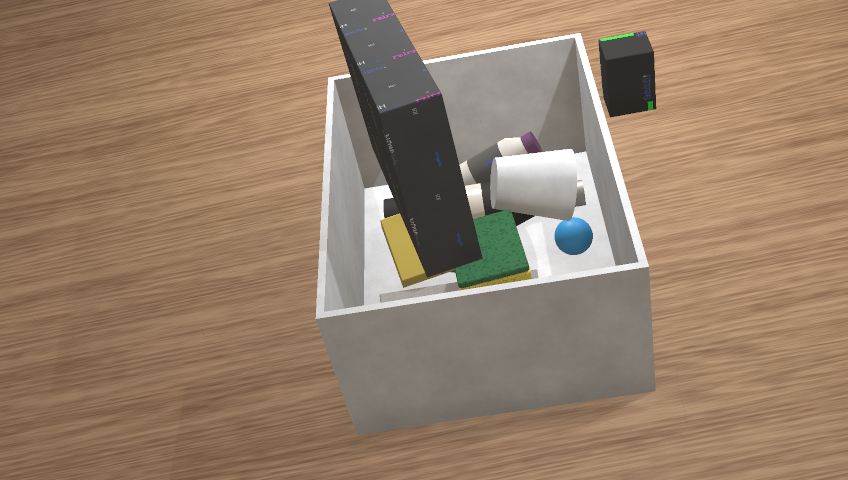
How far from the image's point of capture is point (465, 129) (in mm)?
1305

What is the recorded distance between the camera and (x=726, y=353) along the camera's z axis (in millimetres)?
1060

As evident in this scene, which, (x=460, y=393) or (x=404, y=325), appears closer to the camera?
(x=404, y=325)

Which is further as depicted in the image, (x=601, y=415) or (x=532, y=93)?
(x=532, y=93)

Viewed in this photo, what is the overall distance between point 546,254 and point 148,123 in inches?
27.02

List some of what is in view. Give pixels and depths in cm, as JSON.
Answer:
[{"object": "cup", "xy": [535, 184], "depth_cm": 107.8}]

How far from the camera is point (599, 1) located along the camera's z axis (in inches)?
63.09

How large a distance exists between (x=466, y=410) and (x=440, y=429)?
0.033 m

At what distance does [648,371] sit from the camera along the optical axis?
102.2 cm

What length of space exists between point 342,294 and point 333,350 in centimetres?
9.9

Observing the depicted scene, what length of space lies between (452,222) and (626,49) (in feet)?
1.502

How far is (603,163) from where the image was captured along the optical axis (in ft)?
3.682

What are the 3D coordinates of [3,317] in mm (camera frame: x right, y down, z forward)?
(-517, 95, 1303)

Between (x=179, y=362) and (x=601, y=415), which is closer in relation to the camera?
(x=601, y=415)

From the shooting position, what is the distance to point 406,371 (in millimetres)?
1008

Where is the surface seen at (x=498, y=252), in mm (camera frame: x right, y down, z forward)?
(73, 12, 1040)

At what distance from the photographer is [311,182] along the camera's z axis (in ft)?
4.576

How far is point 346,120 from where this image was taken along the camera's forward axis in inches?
50.76
